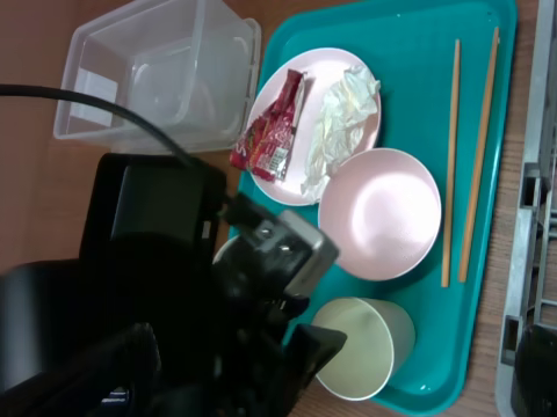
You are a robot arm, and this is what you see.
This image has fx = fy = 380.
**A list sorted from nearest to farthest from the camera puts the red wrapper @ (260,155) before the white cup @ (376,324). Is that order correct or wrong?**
wrong

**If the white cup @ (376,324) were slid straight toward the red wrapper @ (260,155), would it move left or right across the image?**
left

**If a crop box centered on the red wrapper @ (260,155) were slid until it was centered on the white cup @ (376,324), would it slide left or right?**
right

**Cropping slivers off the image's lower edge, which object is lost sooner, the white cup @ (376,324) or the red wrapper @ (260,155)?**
the white cup

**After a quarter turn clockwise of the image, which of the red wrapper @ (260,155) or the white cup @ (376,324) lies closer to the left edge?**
the white cup

